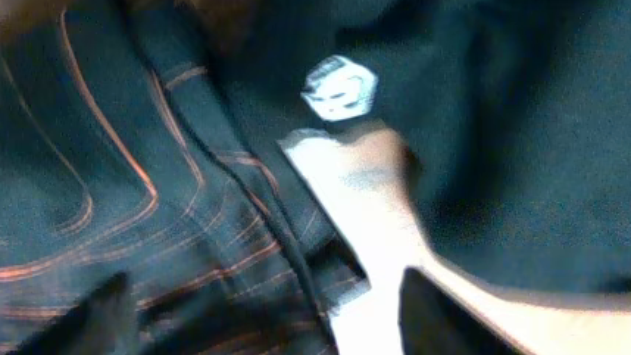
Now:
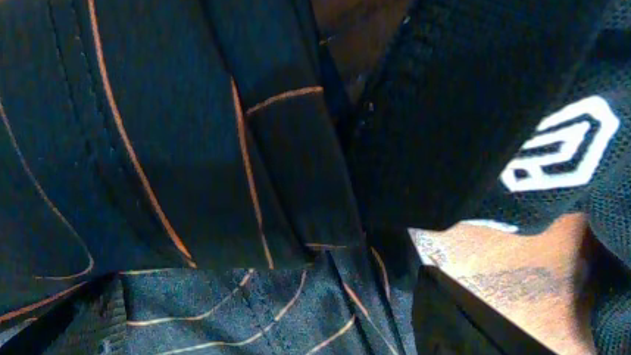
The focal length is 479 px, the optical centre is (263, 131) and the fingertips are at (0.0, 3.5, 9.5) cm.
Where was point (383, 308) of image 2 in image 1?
[276, 202]
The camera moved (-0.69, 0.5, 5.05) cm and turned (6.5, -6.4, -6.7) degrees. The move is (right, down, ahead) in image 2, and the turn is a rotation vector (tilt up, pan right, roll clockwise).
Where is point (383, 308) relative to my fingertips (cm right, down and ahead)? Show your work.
In image 1: (276, 202)
Lens distortion: small
Corrected for the turn = (276, 202) rotated by (-6.5, 6.4, 6.7) degrees = (319, 264)
Shift in x = 319 - 383 = -64 px
Pixels from centre = 319 - 263 = 56 px
Depth = (focal length · move right - pixels from centre · move ahead) / shift = (479 · (-0.69) - 56 · 5.05) / (-64) = (-330.51 - 282.8) / (-64) = -613.31 / (-64) = 9.6 cm
Right of the camera = (x - centre x) · depth / focal length = (383 - 263) · 9.6 / 479 = 2.4 cm
Down from the camera = (y - centre y) · depth / focal length = (308 - 131) · 9.6 / 479 = 3.5 cm
Offset = (right, down, depth) - fingertips = (2.4, 3.5, 9.6) - (0.0, 3.5, 9.5) = (2.4, 0.0, 0.1) cm
Between the fingers? maybe
